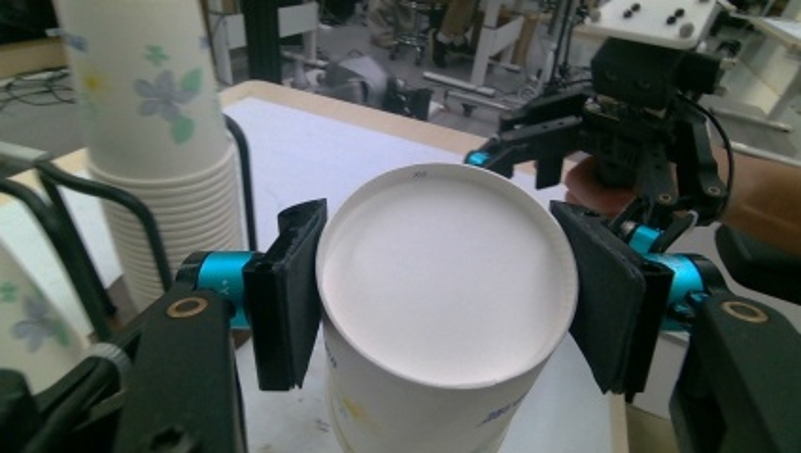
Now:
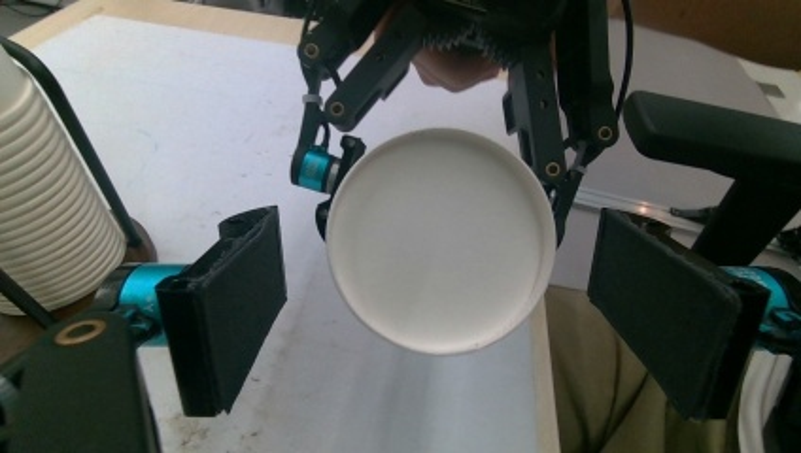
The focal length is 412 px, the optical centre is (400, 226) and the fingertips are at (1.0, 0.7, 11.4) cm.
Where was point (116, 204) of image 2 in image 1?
[253, 246]
